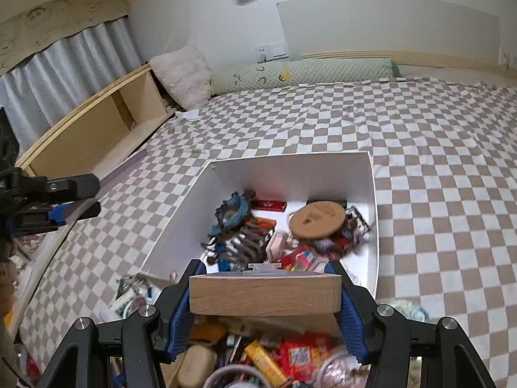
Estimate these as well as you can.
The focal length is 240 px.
In OpenGL-style texture coordinates with v = 0 at the bottom of the image, which has the smaller v, the square wooden block seen at (264, 295) or the yellow packet seen at (266, 362)?
The yellow packet
If the image is covered over from the bottom upward, is the square wooden block seen at (264, 295) hidden before the yellow packet seen at (266, 362)?
No
Is the claim 'the square wooden block seen at (264, 295) is nearer the camera than the yellow packet seen at (266, 362)' false?
No
